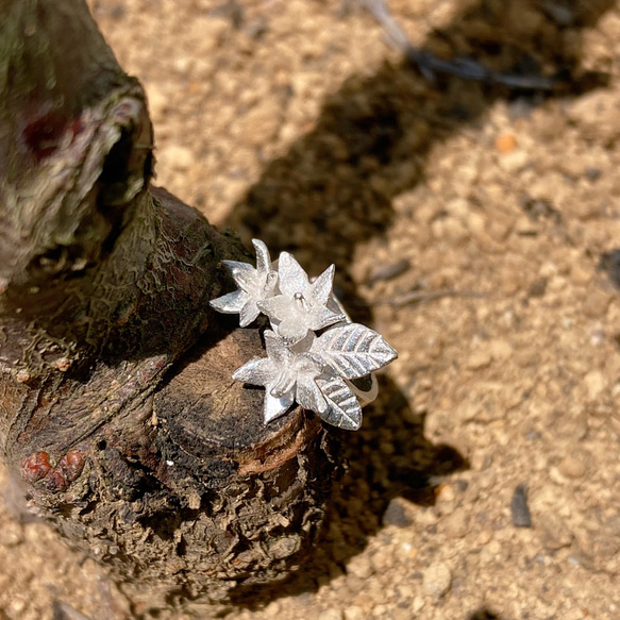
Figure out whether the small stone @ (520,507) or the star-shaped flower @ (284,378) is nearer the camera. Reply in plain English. Going with the star-shaped flower.
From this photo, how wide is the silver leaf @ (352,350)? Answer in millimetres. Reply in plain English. Probably around 8 millimeters.
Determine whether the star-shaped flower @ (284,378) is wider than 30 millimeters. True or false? False
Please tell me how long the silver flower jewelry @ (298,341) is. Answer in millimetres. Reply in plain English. 30 millimeters.
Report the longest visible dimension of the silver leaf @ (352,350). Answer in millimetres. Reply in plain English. Roughly 12 millimeters at its longest.
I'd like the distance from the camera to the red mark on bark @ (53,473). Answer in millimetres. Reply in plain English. Depth: 156 millimeters.
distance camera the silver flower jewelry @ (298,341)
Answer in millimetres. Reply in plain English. I'd estimate 159 millimeters.
